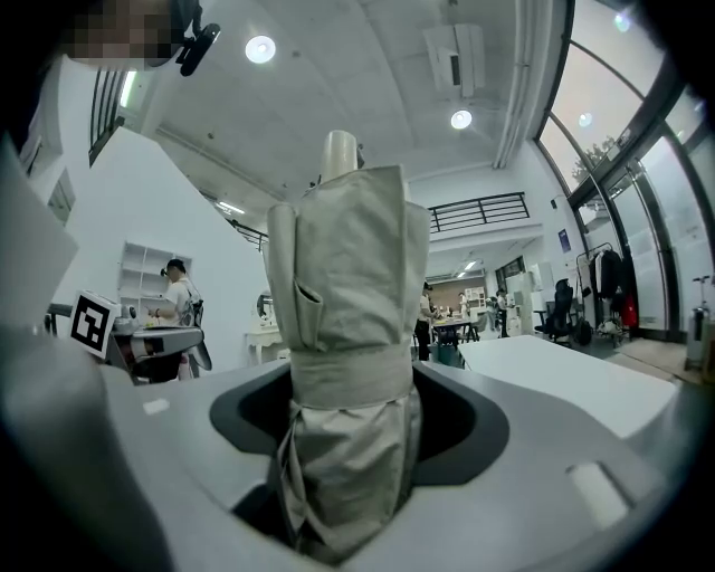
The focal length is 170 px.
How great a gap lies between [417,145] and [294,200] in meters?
4.30

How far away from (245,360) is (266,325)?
75.3cm

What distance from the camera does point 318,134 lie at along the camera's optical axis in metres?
3.45

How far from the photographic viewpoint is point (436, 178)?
4.15 metres

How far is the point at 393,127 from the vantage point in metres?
3.30

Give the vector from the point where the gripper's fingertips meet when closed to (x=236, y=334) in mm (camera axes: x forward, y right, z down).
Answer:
(2240, -1995, 830)

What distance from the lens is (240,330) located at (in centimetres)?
244.5

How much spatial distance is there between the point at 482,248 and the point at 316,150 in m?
5.03

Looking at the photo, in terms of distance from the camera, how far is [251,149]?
3438mm

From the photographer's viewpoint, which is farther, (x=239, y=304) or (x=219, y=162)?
(x=219, y=162)

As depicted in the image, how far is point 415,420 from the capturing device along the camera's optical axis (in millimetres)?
72

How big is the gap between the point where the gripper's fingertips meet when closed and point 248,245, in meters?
3.47

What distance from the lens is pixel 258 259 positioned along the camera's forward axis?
3017mm

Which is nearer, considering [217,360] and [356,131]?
[217,360]

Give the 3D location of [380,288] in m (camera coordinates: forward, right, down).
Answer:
(0.080, 0.010, 0.004)

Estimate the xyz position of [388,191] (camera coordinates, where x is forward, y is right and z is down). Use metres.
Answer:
(0.079, 0.015, -0.045)

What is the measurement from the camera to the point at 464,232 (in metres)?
3.47

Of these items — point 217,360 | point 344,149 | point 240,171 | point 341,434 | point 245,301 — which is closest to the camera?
point 341,434

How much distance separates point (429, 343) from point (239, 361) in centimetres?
336.0

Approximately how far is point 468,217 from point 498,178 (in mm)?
1535

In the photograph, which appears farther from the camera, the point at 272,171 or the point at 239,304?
the point at 272,171

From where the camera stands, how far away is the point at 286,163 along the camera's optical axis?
161.92 inches

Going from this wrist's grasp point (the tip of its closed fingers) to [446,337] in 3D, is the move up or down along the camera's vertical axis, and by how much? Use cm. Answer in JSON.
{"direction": "down", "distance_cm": 103.3}

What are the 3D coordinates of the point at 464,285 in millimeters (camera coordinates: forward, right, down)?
(5137, 3540, 159)

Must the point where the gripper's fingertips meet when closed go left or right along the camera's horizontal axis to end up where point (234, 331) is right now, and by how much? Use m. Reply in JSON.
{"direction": "left", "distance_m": 2.010}

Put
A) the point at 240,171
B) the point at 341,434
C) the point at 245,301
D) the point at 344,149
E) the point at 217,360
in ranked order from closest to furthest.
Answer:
the point at 341,434, the point at 344,149, the point at 217,360, the point at 245,301, the point at 240,171

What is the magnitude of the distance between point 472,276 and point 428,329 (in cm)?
355.1
